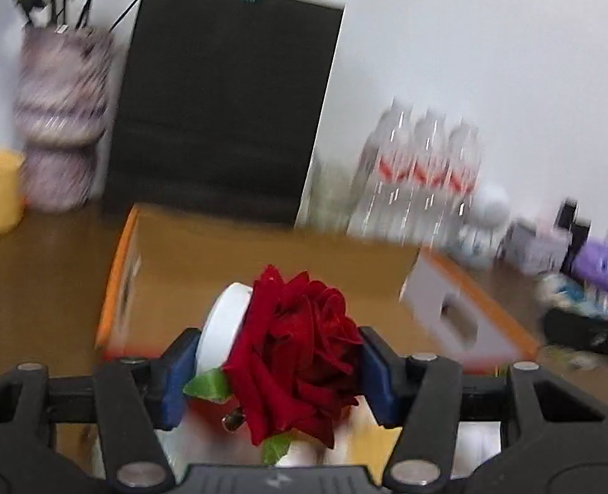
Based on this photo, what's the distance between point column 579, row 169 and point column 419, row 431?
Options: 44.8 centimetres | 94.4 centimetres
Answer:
94.4 centimetres
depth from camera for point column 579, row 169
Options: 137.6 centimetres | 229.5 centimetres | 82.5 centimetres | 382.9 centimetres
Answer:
82.5 centimetres
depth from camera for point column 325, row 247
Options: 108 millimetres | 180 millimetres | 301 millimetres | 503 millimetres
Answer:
503 millimetres
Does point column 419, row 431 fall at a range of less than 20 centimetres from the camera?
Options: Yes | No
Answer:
Yes
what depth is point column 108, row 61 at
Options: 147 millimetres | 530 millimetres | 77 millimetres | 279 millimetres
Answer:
530 millimetres
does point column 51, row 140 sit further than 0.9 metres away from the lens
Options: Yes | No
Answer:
No
